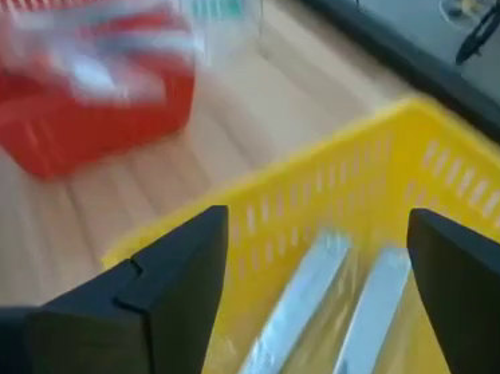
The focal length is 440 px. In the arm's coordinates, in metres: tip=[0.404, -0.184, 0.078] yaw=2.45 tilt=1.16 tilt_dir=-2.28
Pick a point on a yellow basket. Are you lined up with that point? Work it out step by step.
Yellow basket: pixel (410, 160)
Spot straight below the gripper: (303, 354)
Offset right in the image ≈ 0.051 m
Offset up in the image ≈ 0.081 m
Image right, in the arm's axes = (cos(yaw), sin(yaw)) = (cos(2.45), sin(2.45)) = (-0.770, 0.638)
Image up, in the arm's axes = (-sin(yaw), cos(yaw)) = (-0.638, -0.770)
Move = offset right · image right + offset up · image up = 0.051 · (-0.770, 0.638) + 0.081 · (-0.638, -0.770) = (-0.091, -0.030) m
Goal = tip + move = (0.404, -0.184) + (-0.091, -0.030) = (0.313, -0.214) m
Distance to move = √((-0.091)² + (-0.030)²) = 0.096 m
Lined up (within 0.02 m)? 0.096 ≥ 0.02, so no
